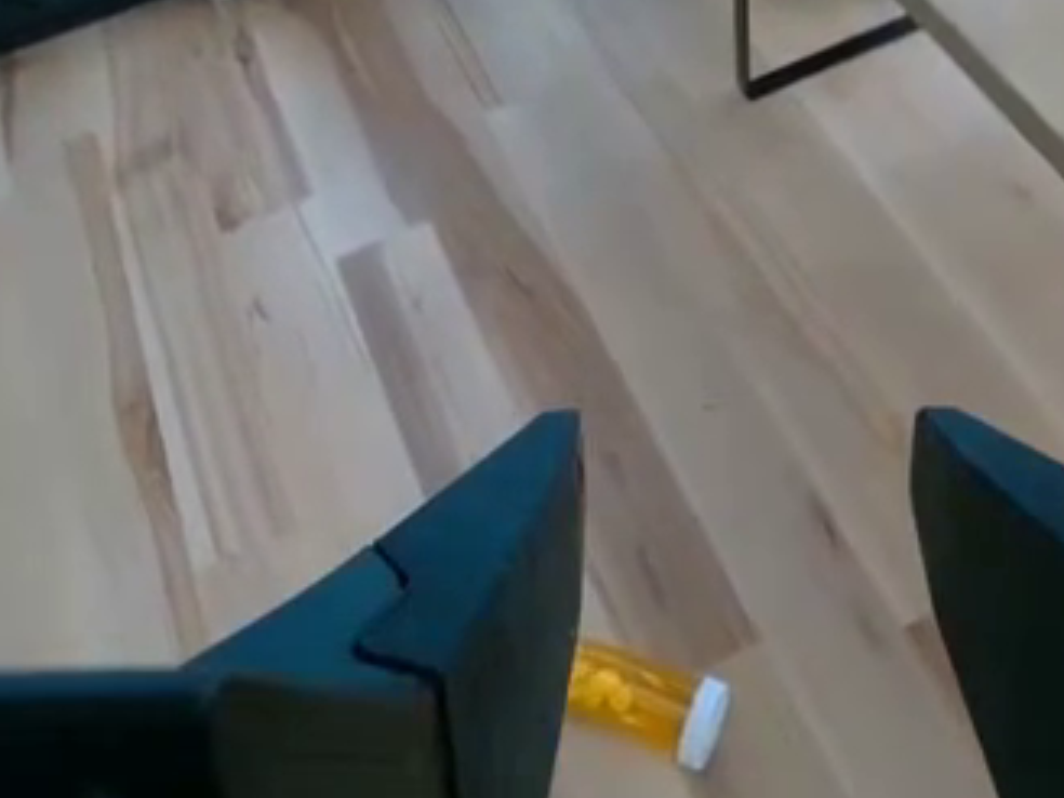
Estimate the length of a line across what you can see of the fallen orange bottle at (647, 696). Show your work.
Actual size ≈ 2.5 cm
Endpoints: (634, 740), (658, 662)
Size in pixels = √((658 − 634)² + (740 − 662)²) = 82 px
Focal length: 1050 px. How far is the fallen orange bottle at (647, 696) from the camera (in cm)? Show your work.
Distance = focal length × actual size / size in pixels = 1050 × 2.5 / 82 = 32.0 cm
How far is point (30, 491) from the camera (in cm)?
41.0
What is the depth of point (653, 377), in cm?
41.7
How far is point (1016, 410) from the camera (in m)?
0.40
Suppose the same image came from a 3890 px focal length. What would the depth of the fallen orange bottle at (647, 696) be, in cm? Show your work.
Distance = focal length × actual size / size in pixels = 3890 × 2.5 / 82 = 118.6 cm
